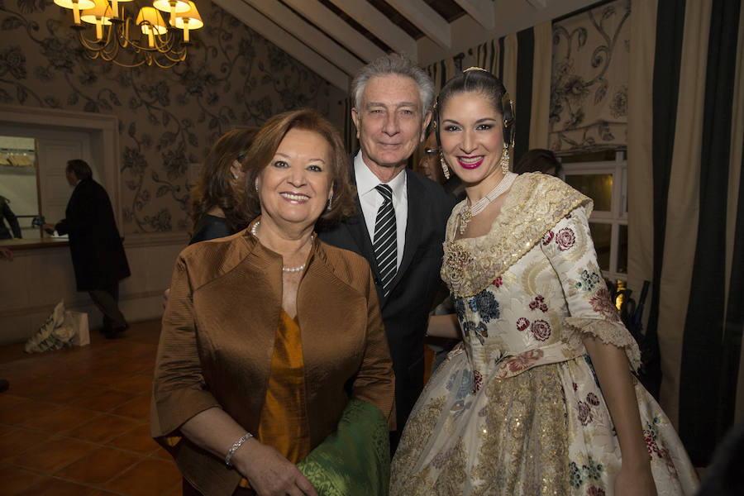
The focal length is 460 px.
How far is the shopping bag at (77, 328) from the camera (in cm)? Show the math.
Edges: (76, 311), (79, 347)
Actual size ≈ 37.5 cm
Apparent size = √((79 - 76)² + (347 - 311)²) = 36 px
Depth = focal length · actual size / apparent size = 460 · 37.5 / 36 = 479.2 cm
